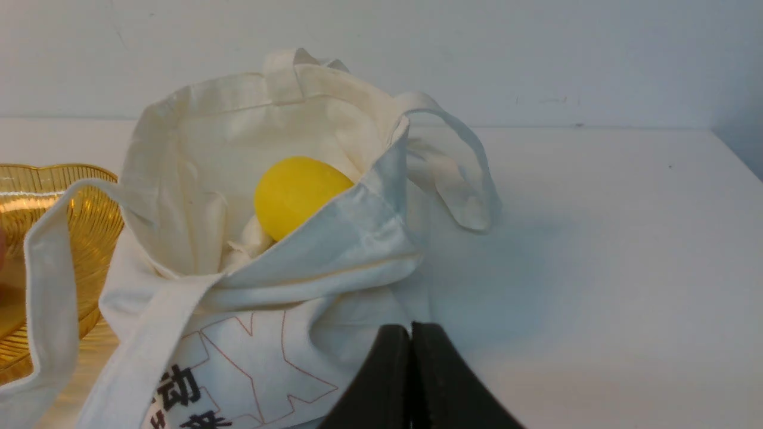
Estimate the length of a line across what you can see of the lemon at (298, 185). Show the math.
Actual size: about 6.1 cm
Endpoints: (257, 218), (327, 164)
Size in pixels = sqrt((327 - 257)^2 + (218 - 164)^2) = 88 px
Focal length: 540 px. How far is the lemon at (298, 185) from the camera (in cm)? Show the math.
Distance from the camera = focal length * actual size / size in pixels = 540 * 6.1 / 88 = 37.4 cm
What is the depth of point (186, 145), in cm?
40.4
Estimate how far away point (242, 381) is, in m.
0.18
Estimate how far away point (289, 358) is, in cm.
18.2
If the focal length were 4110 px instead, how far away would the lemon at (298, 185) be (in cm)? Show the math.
Distance from the camera = focal length * actual size / size in pixels = 4110 * 6.1 / 88 = 284.9 cm
